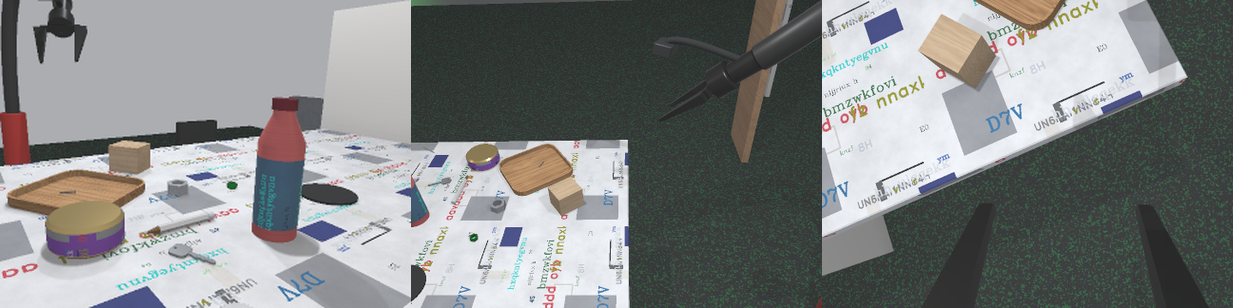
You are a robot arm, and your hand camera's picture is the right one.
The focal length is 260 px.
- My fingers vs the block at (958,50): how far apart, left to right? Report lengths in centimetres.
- 13.0 cm to the left
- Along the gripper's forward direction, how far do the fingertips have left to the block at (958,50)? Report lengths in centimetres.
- 23.9 cm
